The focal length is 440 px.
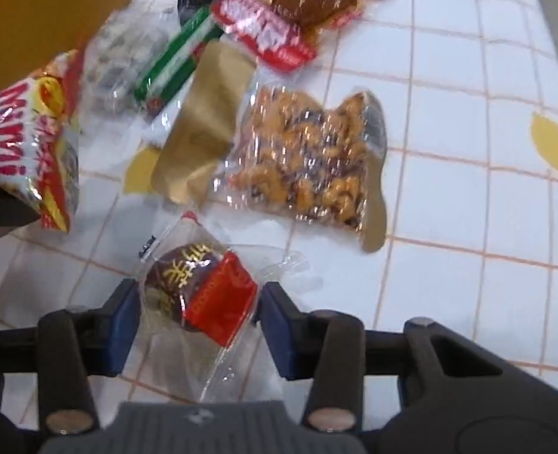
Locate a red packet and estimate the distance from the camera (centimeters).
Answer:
(262, 28), 24.4 centimeters

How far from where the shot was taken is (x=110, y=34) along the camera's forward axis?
267mm

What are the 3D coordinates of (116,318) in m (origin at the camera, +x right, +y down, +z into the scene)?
(-0.038, 0.023, 0.102)

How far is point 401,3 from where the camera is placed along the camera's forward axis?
27.5 centimetres

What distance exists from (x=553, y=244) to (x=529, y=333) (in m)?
0.048

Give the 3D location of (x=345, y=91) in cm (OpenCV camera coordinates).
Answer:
(4.0, -7.7, 24.8)

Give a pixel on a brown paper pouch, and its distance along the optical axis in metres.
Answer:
(202, 130), 0.212 metres

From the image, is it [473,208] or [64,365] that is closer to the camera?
[64,365]

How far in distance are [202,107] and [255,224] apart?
63mm

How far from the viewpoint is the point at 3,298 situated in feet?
0.693

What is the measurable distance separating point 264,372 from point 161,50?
19.4cm

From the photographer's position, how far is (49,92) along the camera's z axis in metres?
0.138

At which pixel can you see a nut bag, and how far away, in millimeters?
[304, 155], 211 millimeters

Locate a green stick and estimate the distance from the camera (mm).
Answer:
[176,64], 241 mm

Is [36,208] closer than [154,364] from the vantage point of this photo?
Yes

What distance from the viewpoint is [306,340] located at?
0.100 m

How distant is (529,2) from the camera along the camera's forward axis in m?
0.268

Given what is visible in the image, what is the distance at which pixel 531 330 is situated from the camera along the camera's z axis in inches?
7.31

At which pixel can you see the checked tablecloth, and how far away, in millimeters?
(477, 70), 246 millimeters

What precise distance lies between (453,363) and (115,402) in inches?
6.32

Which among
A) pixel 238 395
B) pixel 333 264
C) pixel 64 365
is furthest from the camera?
pixel 333 264

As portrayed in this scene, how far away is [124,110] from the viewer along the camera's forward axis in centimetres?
25.4
